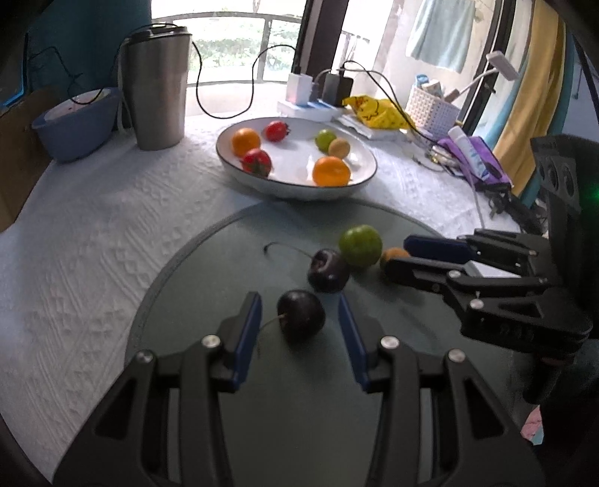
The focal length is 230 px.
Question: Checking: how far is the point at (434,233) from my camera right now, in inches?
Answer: approximately 8.6in

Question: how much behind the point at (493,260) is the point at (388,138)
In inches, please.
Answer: approximately 9.8in

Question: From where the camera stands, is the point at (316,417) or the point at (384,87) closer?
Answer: the point at (316,417)

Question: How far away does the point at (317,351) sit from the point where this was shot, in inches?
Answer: approximately 4.9in

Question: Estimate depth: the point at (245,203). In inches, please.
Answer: approximately 7.9in

